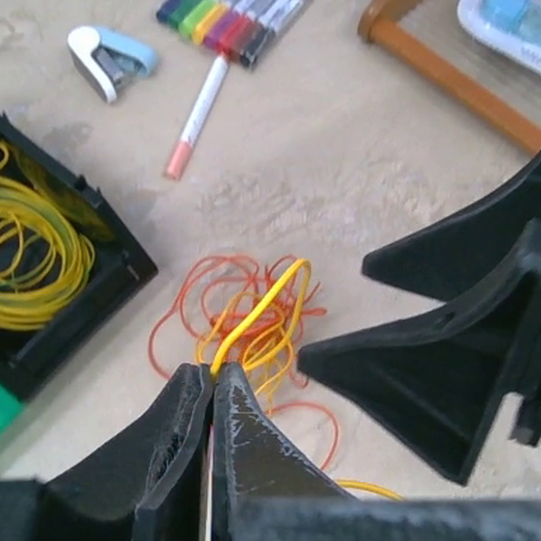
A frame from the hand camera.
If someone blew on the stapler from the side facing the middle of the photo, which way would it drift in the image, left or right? left
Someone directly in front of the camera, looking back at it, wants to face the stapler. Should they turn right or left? right
